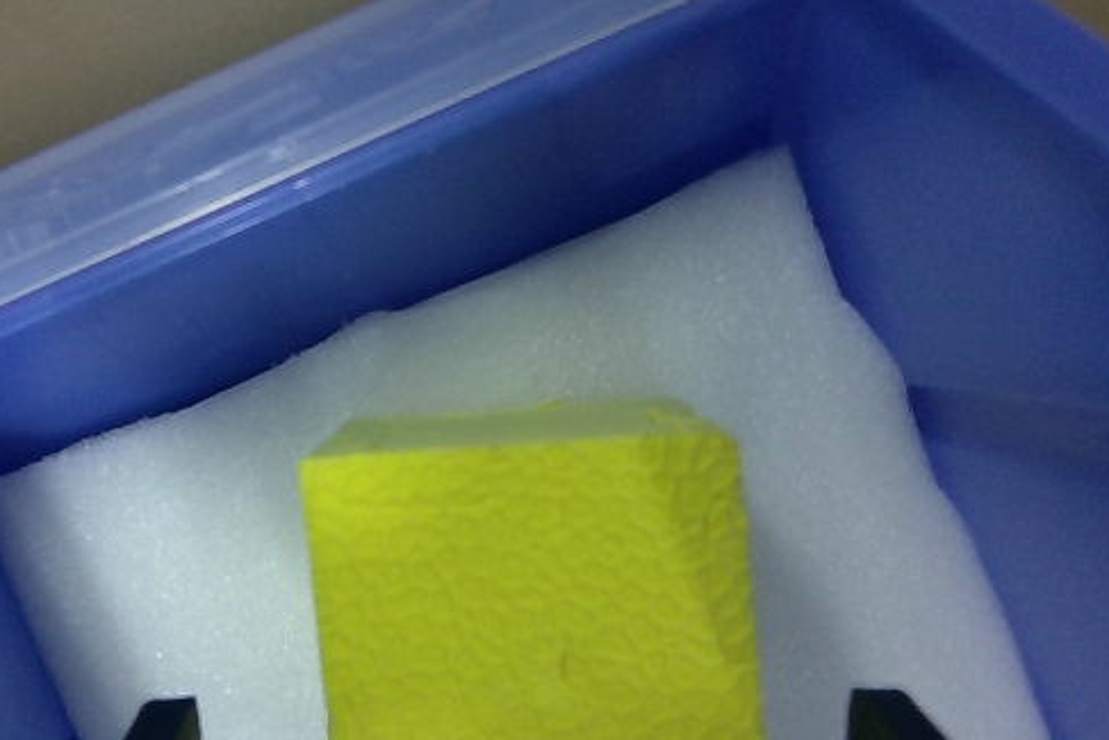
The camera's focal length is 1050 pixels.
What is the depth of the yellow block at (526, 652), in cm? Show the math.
Real span ~ 5.8 cm
Edge pixels: (324, 670), (757, 633)
Span in pixels = sqrt((757 - 324)**2 + (670 - 633)**2) = 435 px
Distance from the camera = focal length * real span / span in pixels = 1050 * 5.8 / 435 = 14.0 cm
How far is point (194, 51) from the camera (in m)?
0.238
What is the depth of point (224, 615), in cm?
20.4
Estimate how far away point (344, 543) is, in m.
0.143
